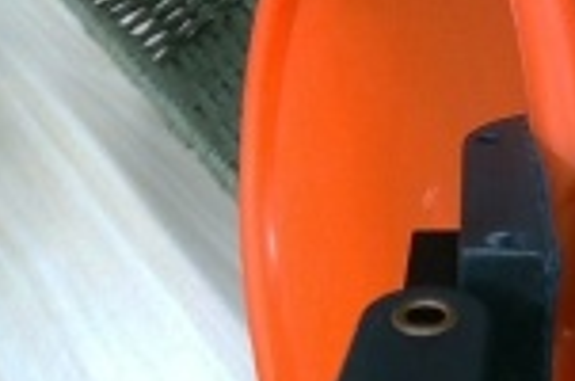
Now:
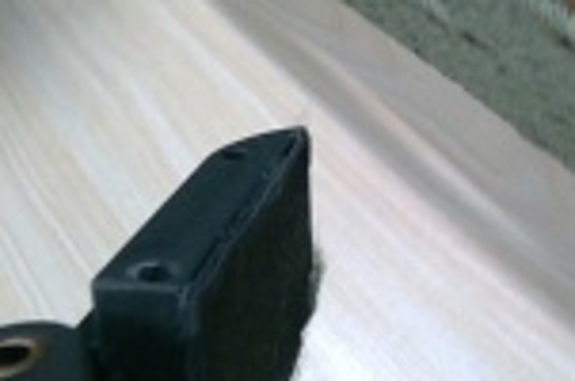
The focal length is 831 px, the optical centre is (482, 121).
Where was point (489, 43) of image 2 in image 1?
out of view
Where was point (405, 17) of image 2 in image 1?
hidden
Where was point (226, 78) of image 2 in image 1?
[147, 277]
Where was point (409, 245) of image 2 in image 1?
out of view
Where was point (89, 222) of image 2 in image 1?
out of view
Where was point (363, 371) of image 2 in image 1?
out of view
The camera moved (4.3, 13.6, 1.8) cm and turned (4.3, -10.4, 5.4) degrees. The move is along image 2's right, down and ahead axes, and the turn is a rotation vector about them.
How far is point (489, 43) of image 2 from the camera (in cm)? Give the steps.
Same point in image 1: out of view, so can't triangulate
Depth by eye ≈ 24.1 cm
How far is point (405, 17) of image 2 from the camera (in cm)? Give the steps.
Same point in image 1: hidden, so can't triangulate
Depth by eye ≈ 30.4 cm
